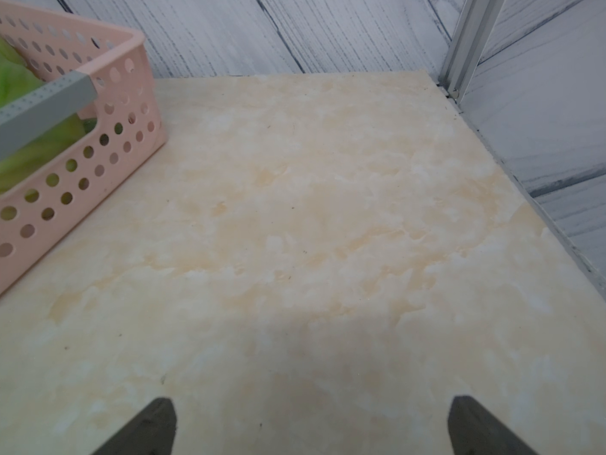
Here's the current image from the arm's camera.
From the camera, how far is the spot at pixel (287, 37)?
approximately 13.2 in
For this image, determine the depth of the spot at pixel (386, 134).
approximately 11.0 in
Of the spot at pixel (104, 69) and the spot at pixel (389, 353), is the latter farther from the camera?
nope
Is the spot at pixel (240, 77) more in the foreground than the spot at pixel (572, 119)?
nope
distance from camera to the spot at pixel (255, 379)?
approximately 6.0 in
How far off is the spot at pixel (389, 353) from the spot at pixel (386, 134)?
approximately 7.6 in
